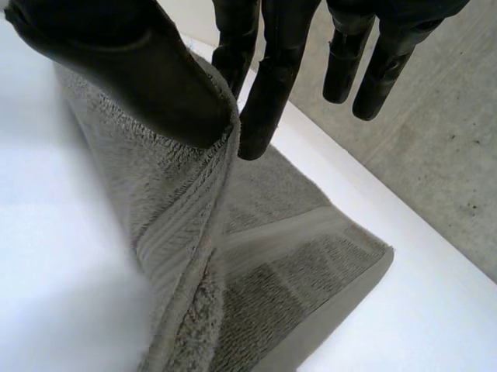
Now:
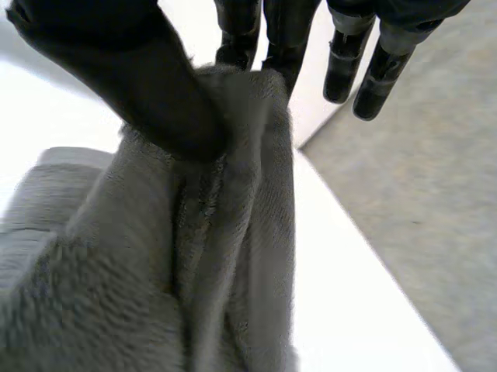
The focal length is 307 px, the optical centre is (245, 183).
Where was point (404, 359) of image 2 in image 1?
[318, 159]
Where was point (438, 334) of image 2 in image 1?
[353, 153]
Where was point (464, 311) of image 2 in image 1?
[366, 130]
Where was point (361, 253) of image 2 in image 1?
[289, 112]
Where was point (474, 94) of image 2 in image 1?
out of view
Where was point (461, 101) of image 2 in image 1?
out of view
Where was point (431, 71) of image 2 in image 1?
out of view
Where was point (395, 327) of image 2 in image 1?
[314, 147]
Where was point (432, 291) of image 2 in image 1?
[345, 125]
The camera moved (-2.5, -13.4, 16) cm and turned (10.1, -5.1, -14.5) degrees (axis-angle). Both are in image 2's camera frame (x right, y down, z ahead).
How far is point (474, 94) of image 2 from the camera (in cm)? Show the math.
Same point in image 1: out of view, so can't triangulate
Depth ≈ 58.8 cm
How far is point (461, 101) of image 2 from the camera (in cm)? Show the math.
Same point in image 1: out of view, so can't triangulate
Depth ≈ 60.1 cm
